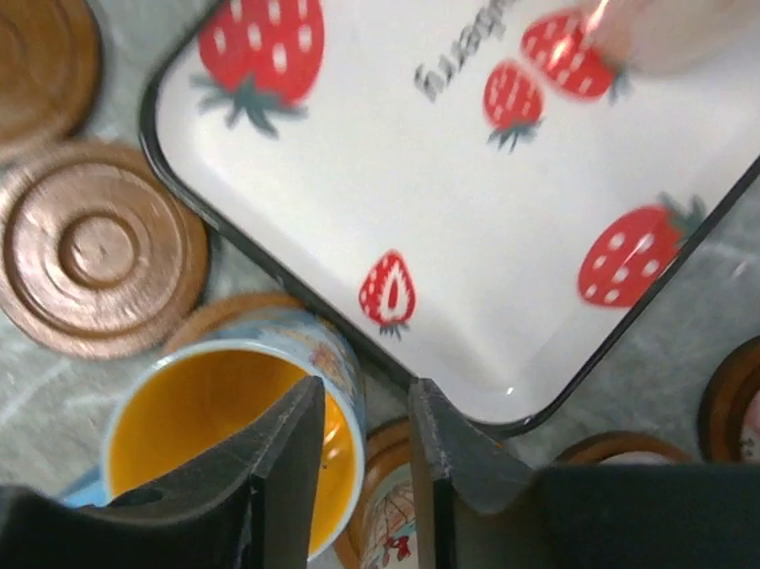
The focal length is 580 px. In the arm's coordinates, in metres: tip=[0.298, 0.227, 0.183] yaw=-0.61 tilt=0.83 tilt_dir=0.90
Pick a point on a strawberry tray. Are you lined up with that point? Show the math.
Strawberry tray: pixel (455, 189)
Where the gripper would land if it went straight down: (359, 341)
Gap right in the picture ~ 0.052 m
Gap up in the picture ~ 0.080 m
Picture right, in the arm's axes = (cos(yaw), sin(yaw)) = (cos(-0.61), sin(-0.61)) = (0.820, -0.573)
Picture up, in the arm's axes = (-sin(yaw), cos(yaw)) = (0.573, 0.820)
Move = gap right * picture right + gap up * picture up = 0.052 * (0.820, -0.573) + 0.080 * (0.573, 0.820) = (0.088, 0.036) m
Target = tip + move = (0.298, 0.227) + (0.088, 0.036) = (0.386, 0.263) m
Distance to move = sqrt(0.088**2 + 0.036**2) = 0.095 m
Lined up (within 0.02 m)? 0.095 >= 0.02, so no
